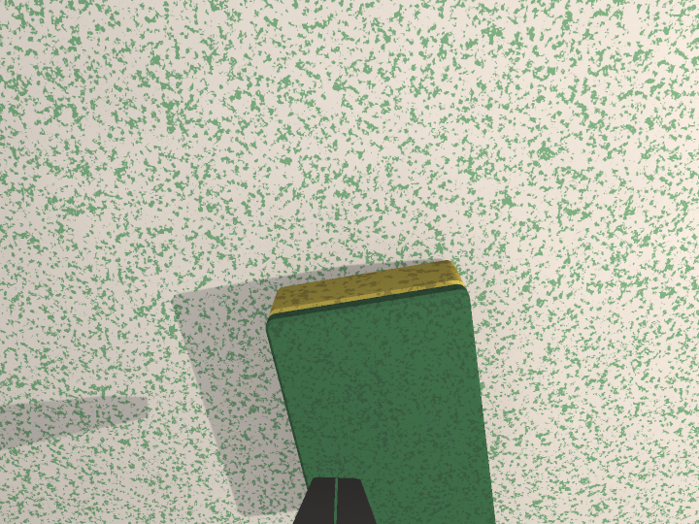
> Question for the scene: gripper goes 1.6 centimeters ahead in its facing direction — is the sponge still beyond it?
yes
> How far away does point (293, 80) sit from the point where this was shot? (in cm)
16.2 centimeters
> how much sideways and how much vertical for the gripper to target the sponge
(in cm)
right 1.5 centimeters and up 1.2 centimeters
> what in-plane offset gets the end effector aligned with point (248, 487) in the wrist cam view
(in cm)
left 3.6 centimeters and down 5.1 centimeters
